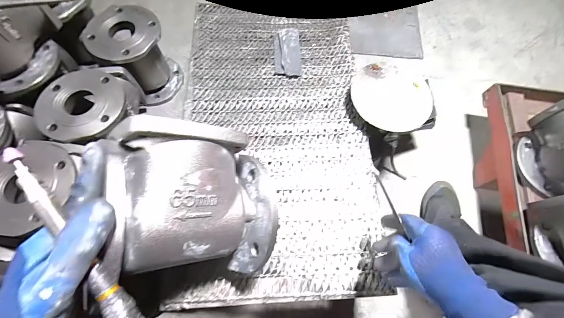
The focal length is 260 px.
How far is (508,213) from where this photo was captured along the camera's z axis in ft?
1.954

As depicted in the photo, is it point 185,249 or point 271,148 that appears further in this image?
point 271,148

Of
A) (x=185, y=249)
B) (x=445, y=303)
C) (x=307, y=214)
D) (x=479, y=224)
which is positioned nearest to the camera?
(x=445, y=303)

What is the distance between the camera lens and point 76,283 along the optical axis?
0.195 meters

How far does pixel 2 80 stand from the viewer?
528mm

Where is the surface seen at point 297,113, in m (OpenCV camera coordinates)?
(0.034, -0.101, 0.579)

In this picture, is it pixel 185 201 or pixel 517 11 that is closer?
pixel 185 201

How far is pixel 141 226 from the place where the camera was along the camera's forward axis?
273mm

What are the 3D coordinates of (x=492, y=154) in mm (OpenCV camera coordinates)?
(522, -11, 652)

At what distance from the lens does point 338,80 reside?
608 mm

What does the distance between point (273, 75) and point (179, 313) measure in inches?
22.78

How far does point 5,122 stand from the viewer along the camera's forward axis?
0.536 meters

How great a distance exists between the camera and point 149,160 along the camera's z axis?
287 mm

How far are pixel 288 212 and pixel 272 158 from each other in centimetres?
11.4

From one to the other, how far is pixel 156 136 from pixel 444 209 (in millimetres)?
660

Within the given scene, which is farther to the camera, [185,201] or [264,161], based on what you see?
[264,161]

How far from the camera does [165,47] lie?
0.871m

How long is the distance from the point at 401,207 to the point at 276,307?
1.355 ft

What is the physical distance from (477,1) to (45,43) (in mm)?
1379

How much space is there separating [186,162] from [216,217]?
77 millimetres

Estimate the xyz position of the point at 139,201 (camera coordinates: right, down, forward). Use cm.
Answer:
(-15.1, 4.5, 27.9)

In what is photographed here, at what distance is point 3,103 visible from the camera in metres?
0.558

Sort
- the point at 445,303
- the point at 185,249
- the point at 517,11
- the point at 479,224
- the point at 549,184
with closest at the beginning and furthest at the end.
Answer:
the point at 445,303
the point at 185,249
the point at 549,184
the point at 479,224
the point at 517,11
